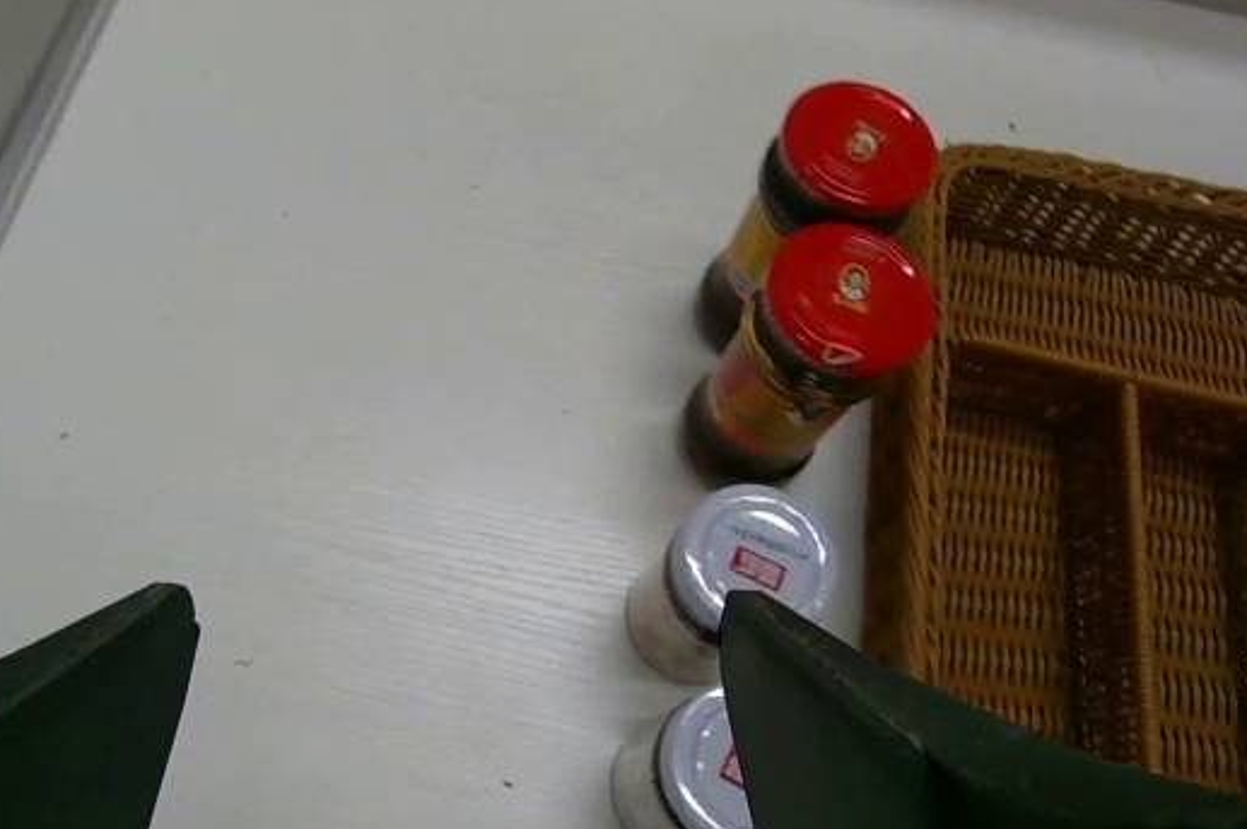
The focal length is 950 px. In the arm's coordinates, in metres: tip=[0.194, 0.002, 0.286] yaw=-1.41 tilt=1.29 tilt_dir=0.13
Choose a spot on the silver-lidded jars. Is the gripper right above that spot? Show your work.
Silver-lidded jars: at (710, 774)
Where the gripper would land: (399, 793)
Error right in the picture ≈ 0.105 m
Error up in the picture ≈ -0.001 m
Picture right, in the arm's axes = (cos(yaw), sin(yaw)) = (cos(-1.41), sin(-1.41)) = (0.160, -0.987)
Picture up, in the arm's axes = (-sin(yaw), cos(yaw)) = (0.987, 0.160)
Move = error right × picture right + error up × picture up = 0.105 × (0.160, -0.987) + (-0.001) × (0.987, 0.160) = (0.016, -0.104) m
Goal = tip + move = (0.194, 0.002) + (0.016, -0.104) = (0.210, -0.102) m
Length of the move = √(0.016² + (-0.104)²) = 0.105 m
Lined up (within 0.02 m)? 0.105 ≥ 0.02, so no
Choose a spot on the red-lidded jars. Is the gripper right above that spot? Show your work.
Red-lidded jars: at (847, 302)
Where the gripper would land: (399, 793)
Error right in the picture ≈ 0.155 m
Error up in the picture ≈ 0.164 m
Picture right, in the arm's axes = (cos(yaw), sin(yaw)) = (cos(-1.41), sin(-1.41)) = (0.160, -0.987)
Picture up, in the arm's axes = (-sin(yaw), cos(yaw)) = (0.987, 0.160)
Move = error right × picture right + error up × picture up = 0.155 × (0.160, -0.987) + 0.164 × (0.987, 0.160) = (0.187, -0.127) m
Goal = tip + move = (0.194, 0.002) + (0.187, -0.127) = (0.381, -0.125) m
Length of the move = √(0.187² + (-0.127)²) = 0.226 m
Lined up (within 0.02 m)? 0.226 ≥ 0.02, so no
